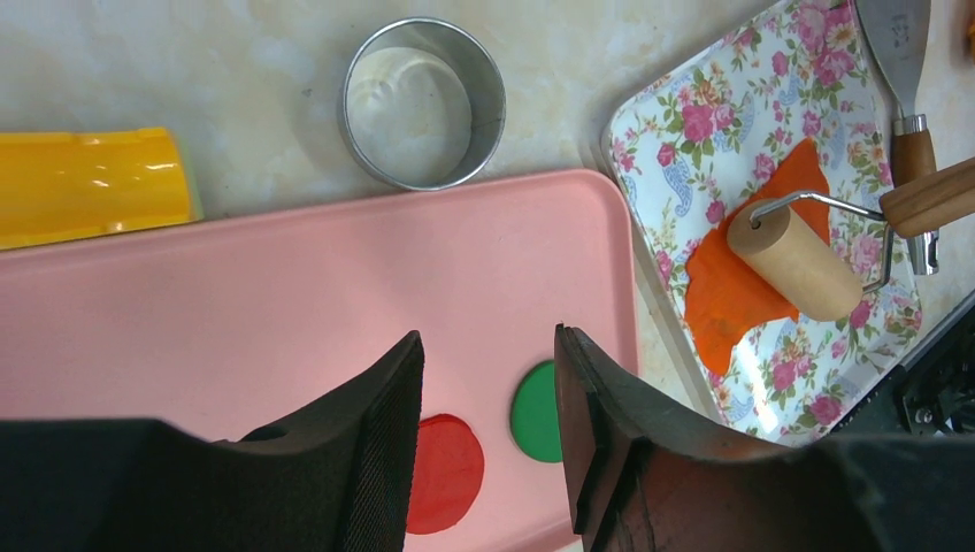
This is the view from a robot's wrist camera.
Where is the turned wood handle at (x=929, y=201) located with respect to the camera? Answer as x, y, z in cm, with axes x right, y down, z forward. [23.0, -3.9, 26.0]
